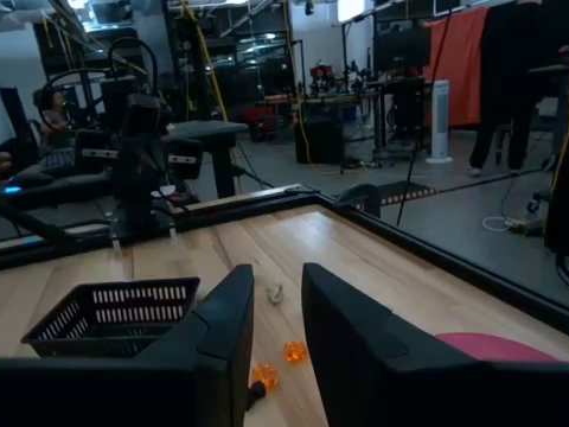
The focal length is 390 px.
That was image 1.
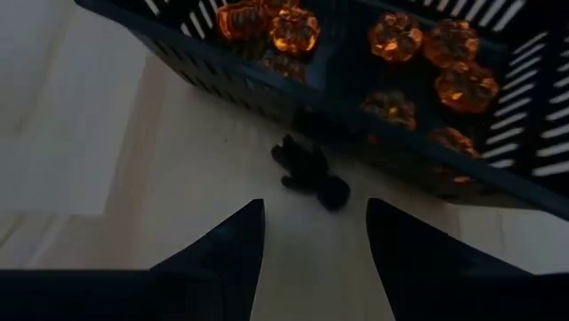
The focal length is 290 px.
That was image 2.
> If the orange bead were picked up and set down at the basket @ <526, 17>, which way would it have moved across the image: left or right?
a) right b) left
a
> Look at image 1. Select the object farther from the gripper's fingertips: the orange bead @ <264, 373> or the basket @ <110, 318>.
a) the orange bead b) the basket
b
